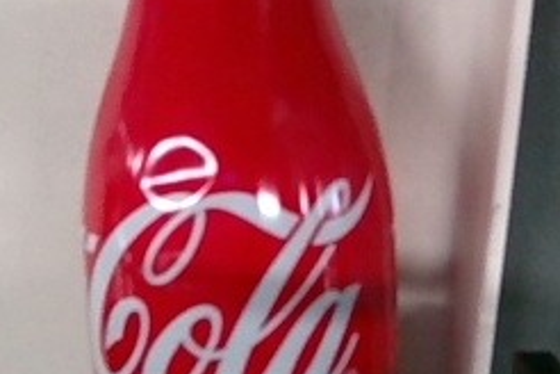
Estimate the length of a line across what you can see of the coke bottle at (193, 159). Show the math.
Real size: about 4.8 cm
Endpoints: (89, 162), (383, 154)
Size in the image = sqrt((383 - 89)^2 + (162 - 154)^2) = 294 px
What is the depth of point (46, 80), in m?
0.19
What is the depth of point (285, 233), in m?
0.13
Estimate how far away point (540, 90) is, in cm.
17.5
